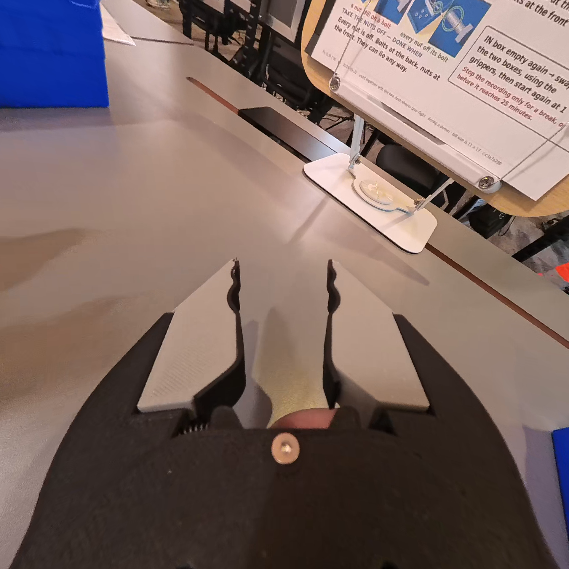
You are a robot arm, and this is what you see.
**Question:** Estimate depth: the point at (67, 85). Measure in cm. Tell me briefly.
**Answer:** 26.7cm or so.

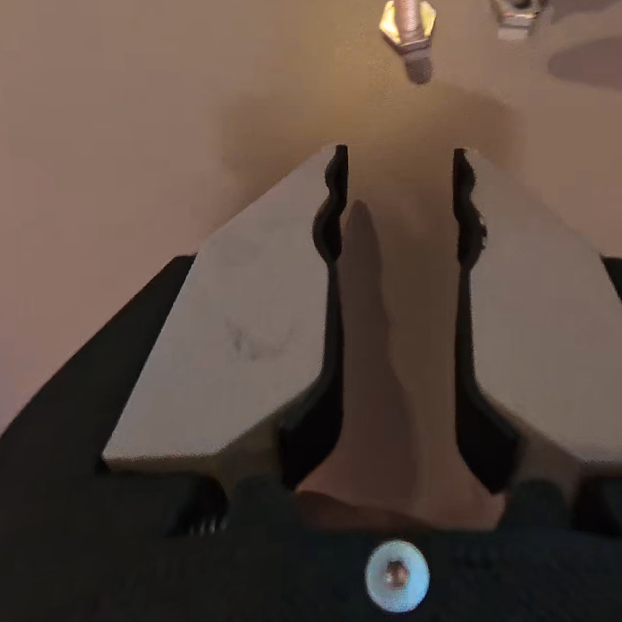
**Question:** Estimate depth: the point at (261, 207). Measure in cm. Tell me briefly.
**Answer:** 10.7cm or so.

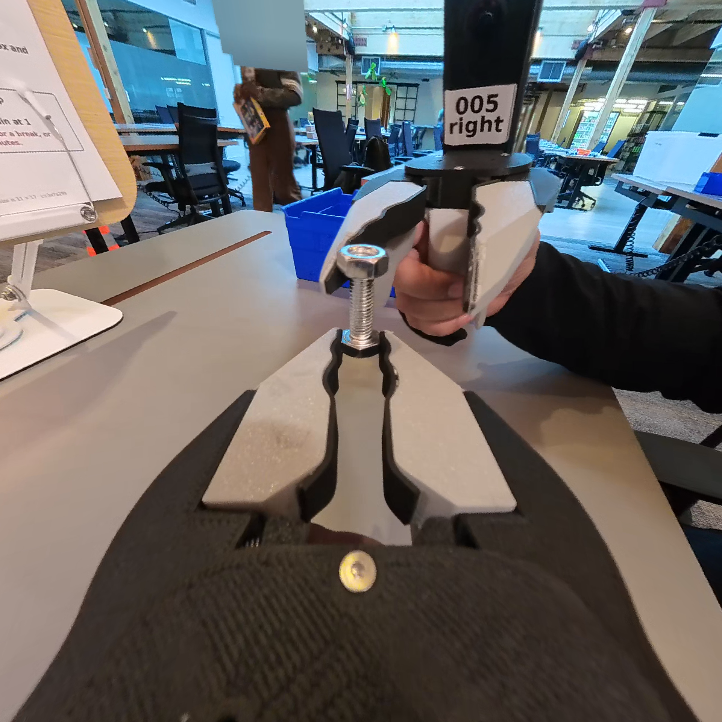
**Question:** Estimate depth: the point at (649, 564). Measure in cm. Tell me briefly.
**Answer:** 18.2cm or so.

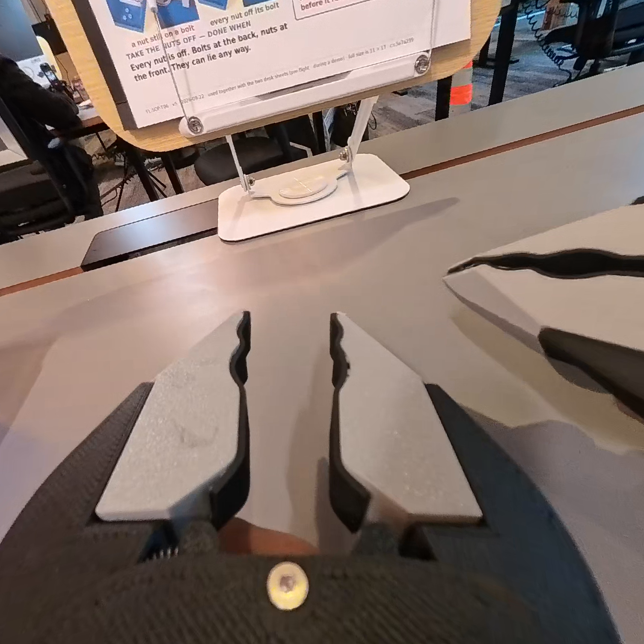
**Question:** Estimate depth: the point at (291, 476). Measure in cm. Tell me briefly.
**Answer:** 17.9cm or so.

